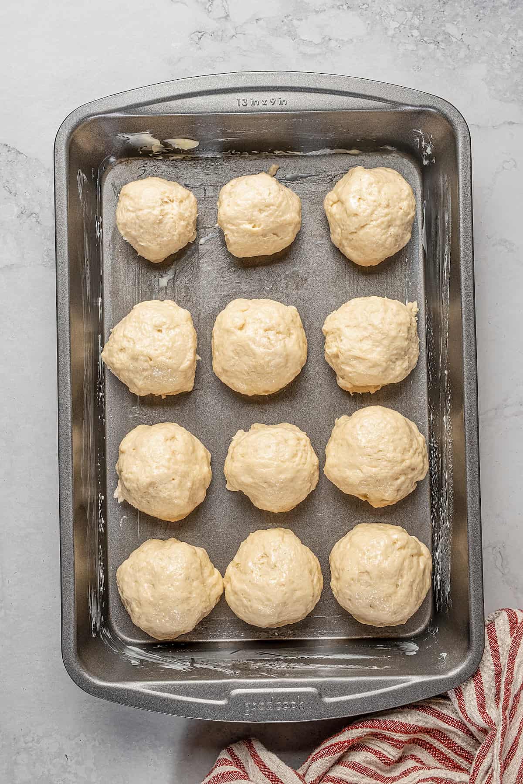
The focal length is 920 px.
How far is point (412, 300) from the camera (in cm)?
60.8
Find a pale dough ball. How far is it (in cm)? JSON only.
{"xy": [376, 455], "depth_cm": 57.3}
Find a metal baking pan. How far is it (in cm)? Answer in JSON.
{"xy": [314, 401], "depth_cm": 60.5}
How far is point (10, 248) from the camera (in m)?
0.620
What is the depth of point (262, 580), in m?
0.571
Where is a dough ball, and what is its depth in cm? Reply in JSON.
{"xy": [168, 587], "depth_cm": 56.9}
